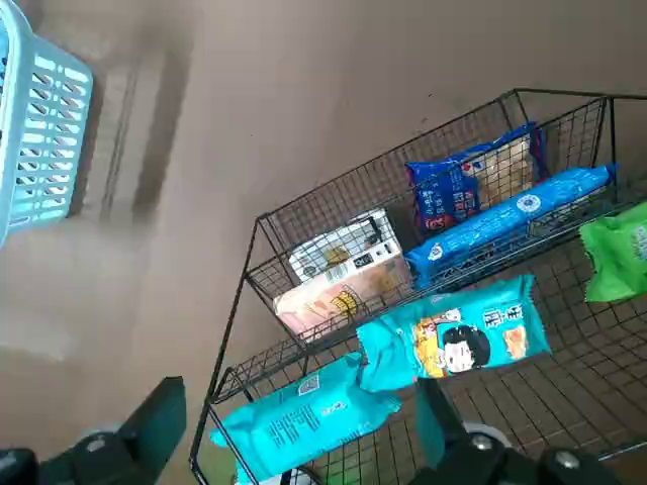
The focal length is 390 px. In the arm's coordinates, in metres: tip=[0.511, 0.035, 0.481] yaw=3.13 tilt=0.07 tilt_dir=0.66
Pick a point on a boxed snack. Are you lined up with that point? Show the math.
Boxed snack: pixel (340, 273)
Where the gripper would land: (335, 236)
Offset right in the picture ≈ 0.009 m
Offset up in the picture ≈ -0.022 m
Picture right, in the arm's axes = (cos(yaw), sin(yaw)) = (cos(3.13), sin(3.13)) = (-1.000, 0.012)
Picture up, in the arm's axes = (-sin(yaw), cos(yaw)) = (-0.012, -1.000)
Move = offset right × picture right + offset up × picture up = 0.009 × (-1.000, 0.012) + (-0.022) × (-0.012, -1.000) = (-0.009, 0.022) m
New position = tip + move = (0.511, 0.035) + (-0.009, 0.022) = (0.502, 0.057) m
Distance to move = √((-0.009)² + 0.022²) = 0.024 m
Lined up (within 0.02 m)? 0.024 ≥ 0.02, so no
